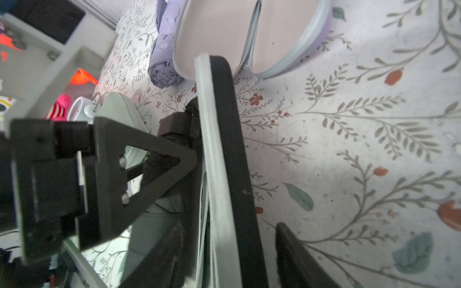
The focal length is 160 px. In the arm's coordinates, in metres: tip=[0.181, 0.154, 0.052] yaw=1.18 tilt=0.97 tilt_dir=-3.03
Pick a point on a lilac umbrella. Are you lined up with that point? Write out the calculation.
Lilac umbrella: pixel (164, 57)
Going straight down, the gripper lands at: (263, 224)
Error right in the image ≈ -0.116 m
Error up in the image ≈ 0.195 m
Image right, in the arm's axes = (cos(yaw), sin(yaw)) = (cos(1.18), sin(1.18)) = (0.381, 0.925)
Image up, in the arm's axes = (-sin(yaw), cos(yaw)) = (-0.925, 0.381)
Move = error right · image right + error up · image up = -0.116 · (0.381, 0.925) + 0.195 · (-0.925, 0.381) = (-0.225, -0.033) m
Target = tip + move = (0.181, 0.154) + (-0.225, -0.033) = (-0.044, 0.121) m
Distance to move = √((-0.225)² + (-0.033)²) = 0.227 m
Lined up (within 0.02 m)? 0.227 ≥ 0.02, so no
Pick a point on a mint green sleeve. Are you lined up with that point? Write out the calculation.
Mint green sleeve: pixel (117, 107)
Going straight down, the gripper lands at: (263, 224)
Error right in the image ≈ -0.239 m
Error up in the image ≈ 0.160 m
Image right, in the arm's axes = (cos(yaw), sin(yaw)) = (cos(1.18), sin(1.18)) = (0.381, 0.925)
Image up, in the arm's axes = (-sin(yaw), cos(yaw)) = (-0.925, 0.381)
Move = error right · image right + error up · image up = -0.239 · (0.381, 0.925) + 0.160 · (-0.925, 0.381) = (-0.239, -0.160) m
Target = tip + move = (0.181, 0.154) + (-0.239, -0.160) = (-0.058, -0.006) m
Distance to move = √((-0.239)² + (-0.160)²) = 0.288 m
Lined up (within 0.02 m)? 0.288 ≥ 0.02, so no
